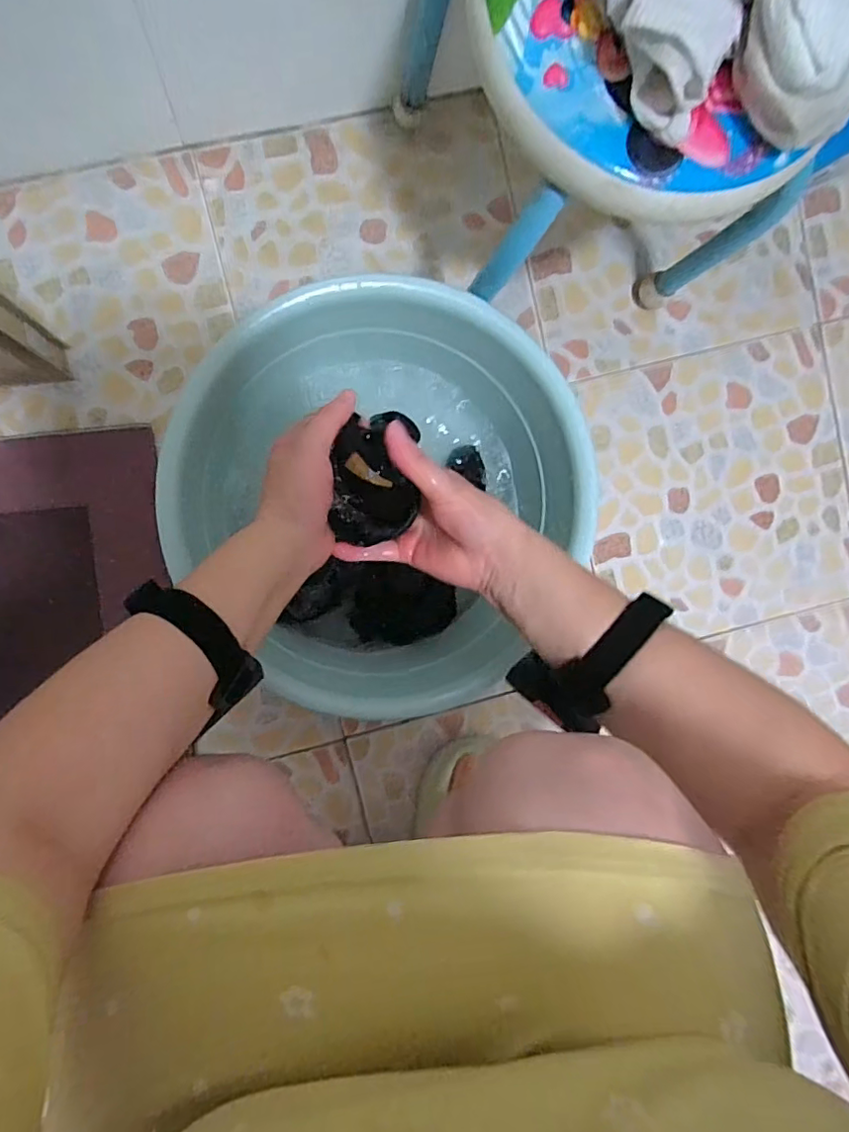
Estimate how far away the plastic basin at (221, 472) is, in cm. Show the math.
Endpoints: (377, 273), (377, 721)
Physical size ≈ 41.0 cm
Apparent size = 721 − 273 = 448 px
Focal length ≈ 560 px
Distance from the camera = focal length × physical size / apparent size = 560 × 41.0 / 448 = 51.2 cm
